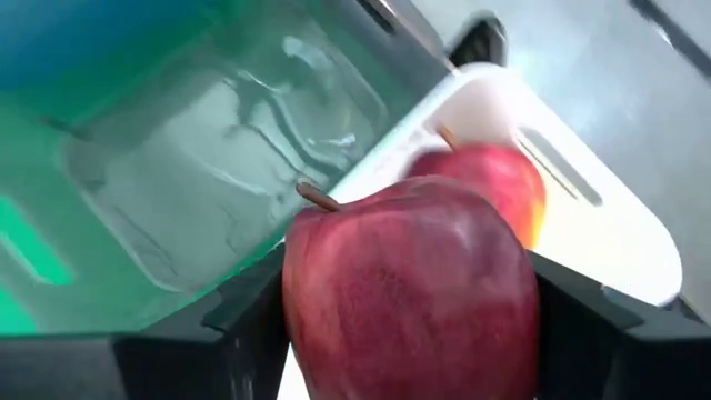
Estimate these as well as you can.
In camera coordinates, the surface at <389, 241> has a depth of 0.075 meters.
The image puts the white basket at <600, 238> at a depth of 0.170 meters.
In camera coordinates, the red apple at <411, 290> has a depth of 0.072 meters.
